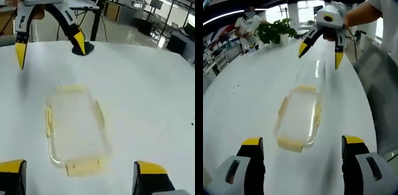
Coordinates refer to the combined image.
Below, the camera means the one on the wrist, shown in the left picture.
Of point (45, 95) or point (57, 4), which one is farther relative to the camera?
point (45, 95)

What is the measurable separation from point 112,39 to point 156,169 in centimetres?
302.2

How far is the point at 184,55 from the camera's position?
10.250 feet

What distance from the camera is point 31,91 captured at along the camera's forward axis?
0.954ft

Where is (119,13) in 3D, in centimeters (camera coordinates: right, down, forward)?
(85.1, -281.3, 391.7)

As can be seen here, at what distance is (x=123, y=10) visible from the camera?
152.22 inches

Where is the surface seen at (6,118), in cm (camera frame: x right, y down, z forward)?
(-17.9, 4.3, 22.4)

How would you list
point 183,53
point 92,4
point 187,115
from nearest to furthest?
point 187,115 → point 92,4 → point 183,53

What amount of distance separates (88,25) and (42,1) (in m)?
3.172

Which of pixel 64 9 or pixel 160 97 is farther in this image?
pixel 160 97

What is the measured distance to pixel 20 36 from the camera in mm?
197

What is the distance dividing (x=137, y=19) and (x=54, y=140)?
521.6 cm

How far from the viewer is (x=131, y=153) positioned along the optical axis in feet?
0.799

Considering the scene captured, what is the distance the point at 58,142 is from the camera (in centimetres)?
22.3

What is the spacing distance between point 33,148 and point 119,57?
44.9 centimetres

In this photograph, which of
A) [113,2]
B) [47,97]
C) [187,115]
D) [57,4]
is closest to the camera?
[57,4]

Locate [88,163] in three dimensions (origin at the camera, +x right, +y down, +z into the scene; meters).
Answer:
(-0.013, 0.113, 0.210)

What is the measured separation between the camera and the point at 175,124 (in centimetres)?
33.2

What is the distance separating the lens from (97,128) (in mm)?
265

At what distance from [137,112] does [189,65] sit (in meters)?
0.768

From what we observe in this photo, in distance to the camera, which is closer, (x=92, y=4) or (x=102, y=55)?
(x=102, y=55)

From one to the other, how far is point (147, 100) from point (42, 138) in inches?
11.43

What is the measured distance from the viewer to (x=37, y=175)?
17.2 cm
